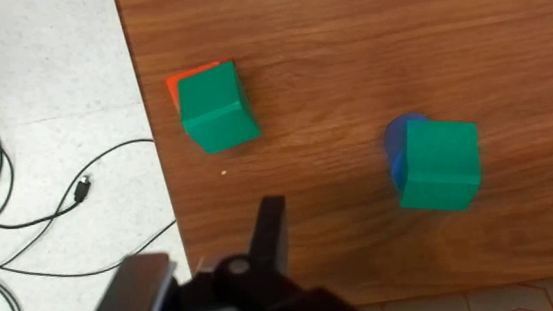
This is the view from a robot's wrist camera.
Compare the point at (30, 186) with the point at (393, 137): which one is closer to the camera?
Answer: the point at (393, 137)
